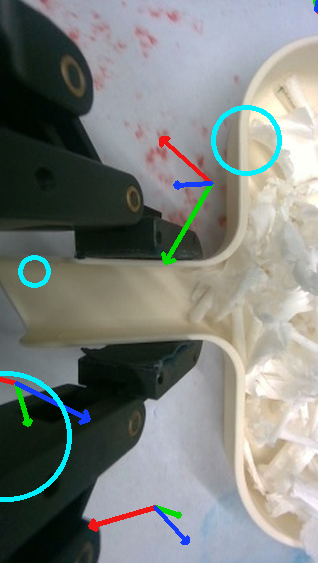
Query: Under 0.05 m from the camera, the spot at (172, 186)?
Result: No
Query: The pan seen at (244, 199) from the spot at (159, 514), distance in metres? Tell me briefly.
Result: roughly 0.121 m
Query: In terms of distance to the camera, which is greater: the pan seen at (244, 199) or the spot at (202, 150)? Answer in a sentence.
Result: The spot at (202, 150) is deeper.
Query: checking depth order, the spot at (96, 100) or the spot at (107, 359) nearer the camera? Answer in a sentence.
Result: The spot at (107, 359) is nearer the lens.
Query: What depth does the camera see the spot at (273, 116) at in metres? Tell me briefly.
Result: Close to 0.104 m.
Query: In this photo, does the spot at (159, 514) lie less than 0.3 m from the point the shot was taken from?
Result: Yes
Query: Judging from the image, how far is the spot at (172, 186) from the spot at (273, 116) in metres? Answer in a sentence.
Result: My estimate is 0.044 m.
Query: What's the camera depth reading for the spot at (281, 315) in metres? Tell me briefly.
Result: Close to 0.100 m.
